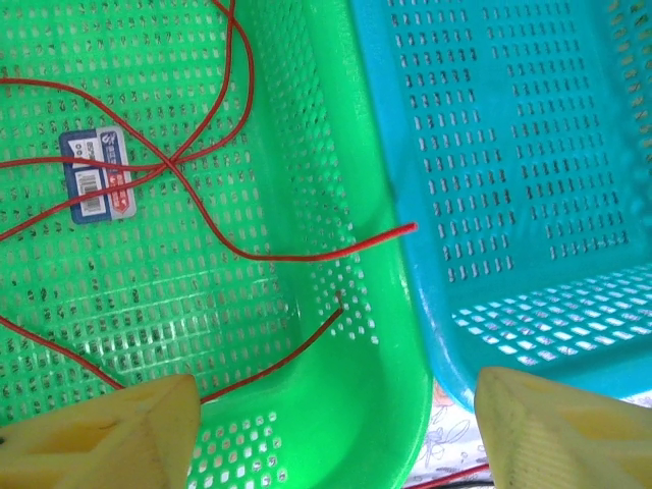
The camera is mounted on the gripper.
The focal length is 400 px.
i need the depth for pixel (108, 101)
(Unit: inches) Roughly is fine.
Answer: Roughly 9 in.
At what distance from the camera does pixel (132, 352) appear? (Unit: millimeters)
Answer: Roughly 224 mm.
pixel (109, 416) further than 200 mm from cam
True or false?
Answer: False.
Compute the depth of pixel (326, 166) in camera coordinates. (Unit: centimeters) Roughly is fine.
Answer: 19 cm or so.
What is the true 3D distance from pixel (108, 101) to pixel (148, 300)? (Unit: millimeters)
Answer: It comes to 122 mm.
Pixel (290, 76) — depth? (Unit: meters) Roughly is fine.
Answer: Estimated at 0.21 m.
